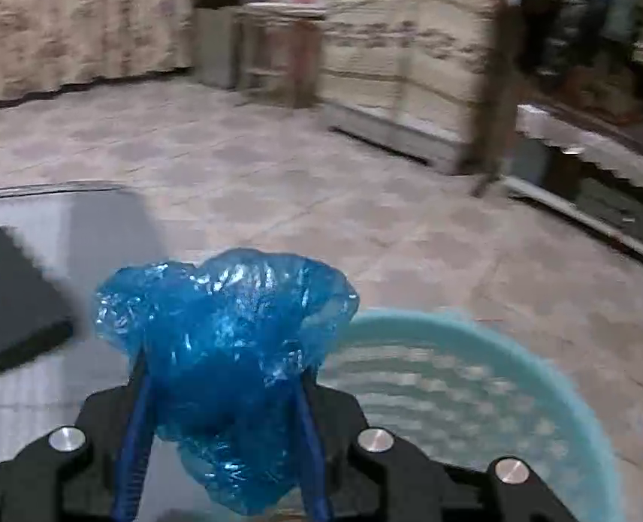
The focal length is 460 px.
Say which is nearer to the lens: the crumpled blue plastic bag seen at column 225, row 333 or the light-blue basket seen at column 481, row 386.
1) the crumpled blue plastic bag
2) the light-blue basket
1)
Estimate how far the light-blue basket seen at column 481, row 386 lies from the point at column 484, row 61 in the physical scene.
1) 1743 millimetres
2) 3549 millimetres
1)
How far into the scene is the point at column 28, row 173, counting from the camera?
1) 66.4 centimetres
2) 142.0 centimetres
2)
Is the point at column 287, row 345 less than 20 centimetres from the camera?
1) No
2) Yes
2)
